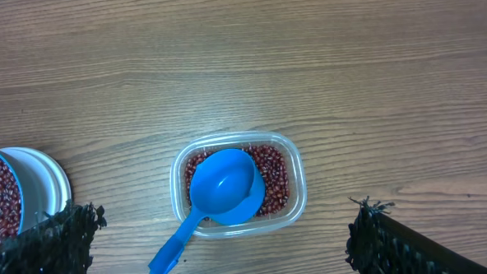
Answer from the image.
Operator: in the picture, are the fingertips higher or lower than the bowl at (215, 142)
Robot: Lower.
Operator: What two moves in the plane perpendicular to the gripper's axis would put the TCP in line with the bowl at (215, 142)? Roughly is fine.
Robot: Left: 15 millimetres, down: 84 millimetres.
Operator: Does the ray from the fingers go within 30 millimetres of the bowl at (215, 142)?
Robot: No.
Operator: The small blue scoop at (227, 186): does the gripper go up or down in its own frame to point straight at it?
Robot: Down.
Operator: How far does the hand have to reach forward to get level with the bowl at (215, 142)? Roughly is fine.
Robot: 216 millimetres.
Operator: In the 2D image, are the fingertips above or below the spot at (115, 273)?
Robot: Above.
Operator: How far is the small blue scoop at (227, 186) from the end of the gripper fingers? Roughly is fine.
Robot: 193 millimetres.
